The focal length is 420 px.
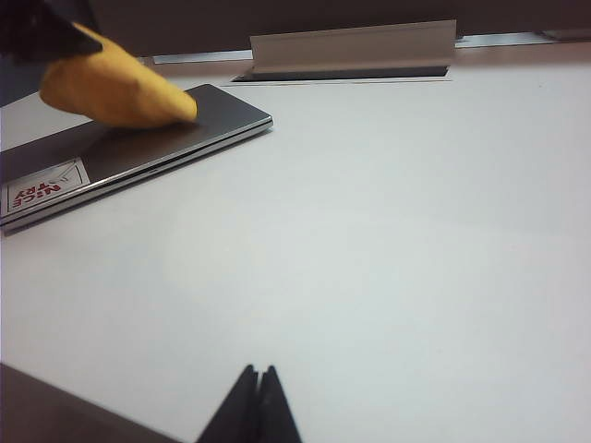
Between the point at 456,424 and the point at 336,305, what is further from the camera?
the point at 336,305

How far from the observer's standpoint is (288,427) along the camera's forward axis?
0.250ft

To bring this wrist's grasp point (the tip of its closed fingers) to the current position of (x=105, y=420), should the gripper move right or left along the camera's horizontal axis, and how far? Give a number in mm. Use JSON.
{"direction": "left", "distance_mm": 107}

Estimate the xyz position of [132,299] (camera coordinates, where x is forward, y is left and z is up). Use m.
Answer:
(0.321, 0.128, -0.060)

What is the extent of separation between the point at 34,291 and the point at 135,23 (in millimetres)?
767

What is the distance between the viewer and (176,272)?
1.110ft

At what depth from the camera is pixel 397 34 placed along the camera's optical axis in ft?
2.279

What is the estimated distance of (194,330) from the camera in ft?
0.934

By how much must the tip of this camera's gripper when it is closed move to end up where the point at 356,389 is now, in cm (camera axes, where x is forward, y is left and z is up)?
(13.5, -4.0, -5.6)

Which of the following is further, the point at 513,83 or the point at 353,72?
the point at 353,72

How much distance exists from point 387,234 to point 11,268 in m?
0.336

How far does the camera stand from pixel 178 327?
0.290 meters

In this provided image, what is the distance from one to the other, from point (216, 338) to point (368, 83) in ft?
1.620

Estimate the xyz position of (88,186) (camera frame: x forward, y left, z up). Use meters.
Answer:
(0.452, 0.228, 0.036)

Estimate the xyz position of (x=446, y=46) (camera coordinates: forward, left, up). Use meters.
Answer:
(0.677, -0.233, 0.278)

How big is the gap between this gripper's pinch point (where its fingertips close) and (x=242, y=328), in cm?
19.0

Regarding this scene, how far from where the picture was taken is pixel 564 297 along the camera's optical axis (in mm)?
259

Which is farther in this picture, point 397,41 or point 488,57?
point 397,41

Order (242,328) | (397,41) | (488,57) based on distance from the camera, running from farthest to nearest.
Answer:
(397,41) > (488,57) > (242,328)

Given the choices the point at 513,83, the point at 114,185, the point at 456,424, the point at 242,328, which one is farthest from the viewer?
the point at 513,83

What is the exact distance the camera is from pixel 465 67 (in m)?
0.632

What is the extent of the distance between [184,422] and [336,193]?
0.781 ft

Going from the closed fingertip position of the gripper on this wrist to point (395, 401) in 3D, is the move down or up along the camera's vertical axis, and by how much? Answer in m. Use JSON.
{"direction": "down", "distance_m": 0.058}

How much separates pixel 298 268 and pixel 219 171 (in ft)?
0.664

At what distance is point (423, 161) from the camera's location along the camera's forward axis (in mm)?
424

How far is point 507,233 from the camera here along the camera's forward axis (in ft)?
1.033

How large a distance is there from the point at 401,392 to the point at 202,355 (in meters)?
0.123
